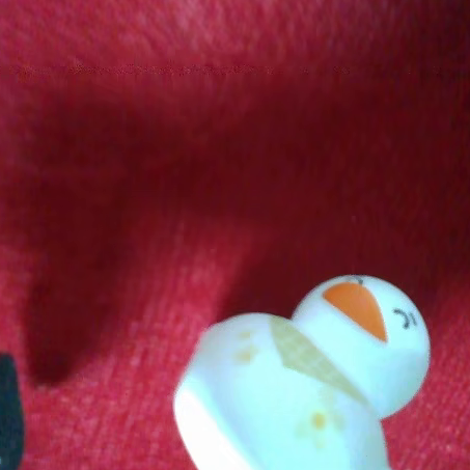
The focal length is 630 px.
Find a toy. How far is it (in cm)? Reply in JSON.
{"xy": [283, 398], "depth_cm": 9.9}
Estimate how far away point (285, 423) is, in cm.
9.8
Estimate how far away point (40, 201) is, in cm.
12.3
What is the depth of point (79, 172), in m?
0.121
